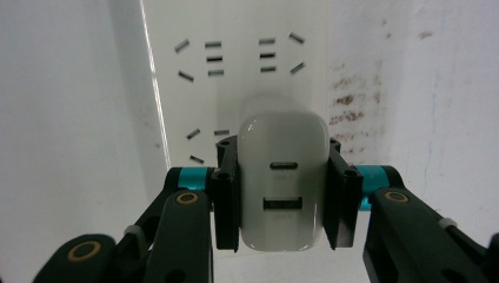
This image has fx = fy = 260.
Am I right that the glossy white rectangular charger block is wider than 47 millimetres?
No

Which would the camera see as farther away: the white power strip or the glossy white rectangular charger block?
The white power strip

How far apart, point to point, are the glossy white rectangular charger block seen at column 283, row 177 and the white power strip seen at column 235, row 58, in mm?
64 millimetres

